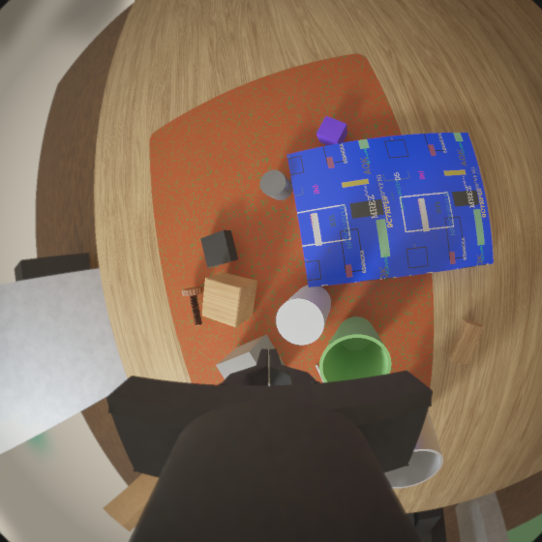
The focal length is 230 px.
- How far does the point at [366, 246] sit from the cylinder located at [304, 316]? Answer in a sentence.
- The cylinder located at [304, 316] and the point at [366, 246] sit about 9.6 centimeters from each other.
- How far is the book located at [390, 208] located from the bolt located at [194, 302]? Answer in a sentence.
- As the crow flies, the book located at [390, 208] to the bolt located at [194, 302] is 26.9 centimeters.
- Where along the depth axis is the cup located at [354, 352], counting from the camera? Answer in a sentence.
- The camera is separated from the cup located at [354, 352] by 25.3 centimeters.
